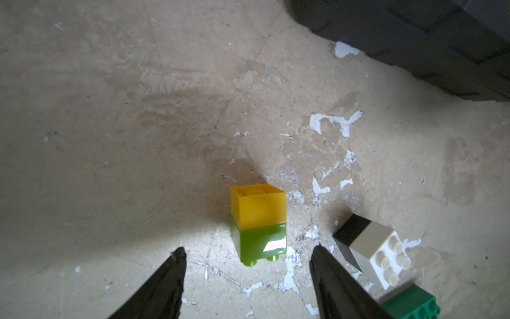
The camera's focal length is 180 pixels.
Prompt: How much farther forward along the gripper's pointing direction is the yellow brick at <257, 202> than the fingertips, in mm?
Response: ~24 mm.

